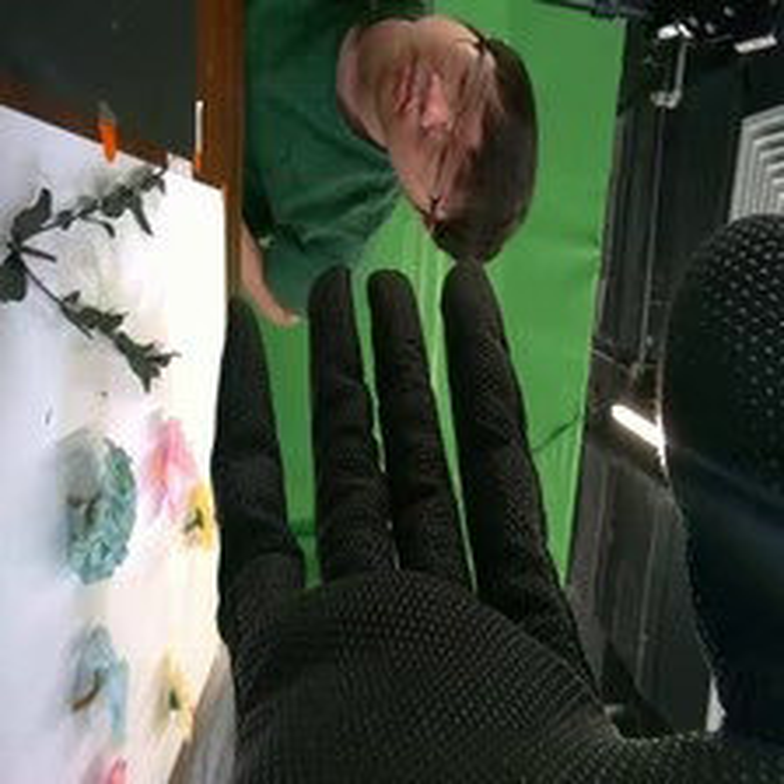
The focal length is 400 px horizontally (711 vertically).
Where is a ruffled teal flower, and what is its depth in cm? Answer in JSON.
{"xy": [103, 484], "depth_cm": 22.1}
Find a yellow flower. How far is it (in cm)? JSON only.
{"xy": [201, 523], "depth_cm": 37.3}
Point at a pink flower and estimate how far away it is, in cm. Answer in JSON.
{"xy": [169, 474], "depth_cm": 29.9}
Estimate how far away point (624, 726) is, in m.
2.34
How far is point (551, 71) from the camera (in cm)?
137.1
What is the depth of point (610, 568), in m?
2.53
